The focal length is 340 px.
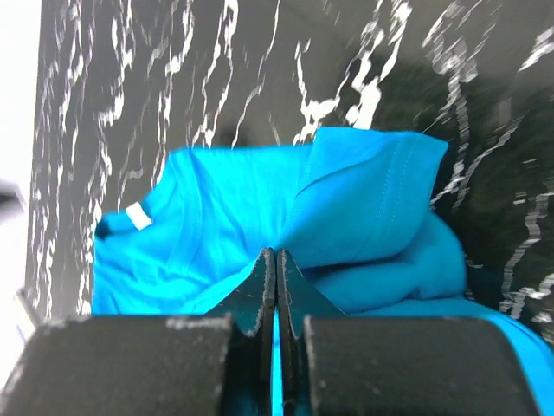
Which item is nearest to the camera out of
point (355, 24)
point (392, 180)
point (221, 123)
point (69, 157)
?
point (392, 180)

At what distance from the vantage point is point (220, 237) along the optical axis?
284mm

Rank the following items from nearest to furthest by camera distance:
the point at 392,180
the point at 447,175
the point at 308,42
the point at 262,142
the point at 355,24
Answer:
1. the point at 392,180
2. the point at 447,175
3. the point at 355,24
4. the point at 308,42
5. the point at 262,142

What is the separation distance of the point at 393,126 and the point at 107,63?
340 millimetres

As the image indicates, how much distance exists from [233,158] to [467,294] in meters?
0.183

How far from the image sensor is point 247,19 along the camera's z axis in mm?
251

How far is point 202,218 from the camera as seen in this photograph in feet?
0.967

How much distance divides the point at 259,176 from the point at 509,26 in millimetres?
166

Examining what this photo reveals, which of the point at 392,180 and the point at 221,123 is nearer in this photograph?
the point at 392,180

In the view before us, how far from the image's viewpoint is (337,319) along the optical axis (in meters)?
0.034

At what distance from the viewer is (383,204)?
0.457ft

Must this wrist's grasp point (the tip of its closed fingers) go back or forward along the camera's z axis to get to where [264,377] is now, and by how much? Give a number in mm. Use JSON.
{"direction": "back", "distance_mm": 92}

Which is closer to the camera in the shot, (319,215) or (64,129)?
(319,215)

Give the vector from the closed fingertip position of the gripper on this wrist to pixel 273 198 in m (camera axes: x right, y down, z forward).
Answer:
(-0.004, -0.029, 0.097)

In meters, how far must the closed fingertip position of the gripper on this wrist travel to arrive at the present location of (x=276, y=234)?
0.097

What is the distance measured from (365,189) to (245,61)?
16.8cm

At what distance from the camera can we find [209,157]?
0.918 feet

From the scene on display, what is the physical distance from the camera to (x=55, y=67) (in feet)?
1.523

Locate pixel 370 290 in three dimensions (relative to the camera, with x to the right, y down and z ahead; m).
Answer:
(0.037, 0.033, 0.141)

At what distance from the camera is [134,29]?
0.340 metres

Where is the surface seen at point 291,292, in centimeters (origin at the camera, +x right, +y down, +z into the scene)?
(0.3, 2.2, 9.4)

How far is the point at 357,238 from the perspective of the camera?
0.141 metres

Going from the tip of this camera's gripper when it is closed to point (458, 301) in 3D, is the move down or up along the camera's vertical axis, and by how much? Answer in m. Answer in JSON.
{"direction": "down", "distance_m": 0.024}

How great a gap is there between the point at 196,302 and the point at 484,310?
228mm

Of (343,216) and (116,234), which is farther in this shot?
(116,234)

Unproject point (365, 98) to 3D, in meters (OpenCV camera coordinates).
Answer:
(0.051, -0.068, 0.202)

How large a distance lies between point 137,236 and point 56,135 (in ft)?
0.832
